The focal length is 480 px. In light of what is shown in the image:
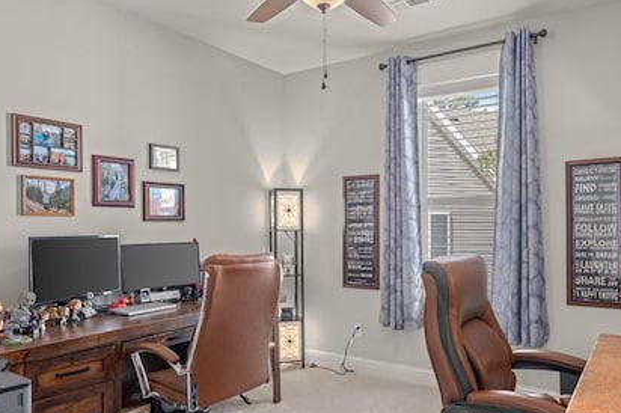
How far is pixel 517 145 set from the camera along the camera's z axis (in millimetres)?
3360

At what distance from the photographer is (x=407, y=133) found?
13.1ft

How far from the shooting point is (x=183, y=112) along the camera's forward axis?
403 centimetres

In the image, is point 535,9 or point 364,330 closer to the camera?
point 535,9

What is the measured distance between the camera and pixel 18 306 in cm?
287

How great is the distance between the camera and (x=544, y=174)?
132 inches

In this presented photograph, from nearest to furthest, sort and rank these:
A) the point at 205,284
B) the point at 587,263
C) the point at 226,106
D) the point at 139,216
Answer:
the point at 205,284
the point at 587,263
the point at 139,216
the point at 226,106

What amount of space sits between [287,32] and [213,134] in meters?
1.04

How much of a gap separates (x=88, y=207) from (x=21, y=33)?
106cm

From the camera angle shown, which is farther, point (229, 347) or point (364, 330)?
point (364, 330)

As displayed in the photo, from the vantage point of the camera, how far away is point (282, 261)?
4630 mm

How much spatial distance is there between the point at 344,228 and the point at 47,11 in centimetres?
263

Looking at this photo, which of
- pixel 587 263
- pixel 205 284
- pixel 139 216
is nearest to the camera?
pixel 205 284

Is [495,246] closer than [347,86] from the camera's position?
Yes

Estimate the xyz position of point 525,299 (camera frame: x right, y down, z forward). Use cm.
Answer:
(153, 66, 325)

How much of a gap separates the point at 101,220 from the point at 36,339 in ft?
3.62

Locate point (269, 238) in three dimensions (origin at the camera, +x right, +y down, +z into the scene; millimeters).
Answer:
(-378, 318, 4667)

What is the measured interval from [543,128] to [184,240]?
287 cm

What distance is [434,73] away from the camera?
3.96 metres

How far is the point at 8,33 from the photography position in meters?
3.08

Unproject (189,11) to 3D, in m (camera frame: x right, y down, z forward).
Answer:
(-0.83, -1.35, 3.64)

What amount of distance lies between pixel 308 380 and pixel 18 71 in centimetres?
296

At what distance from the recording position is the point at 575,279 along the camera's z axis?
3.16m
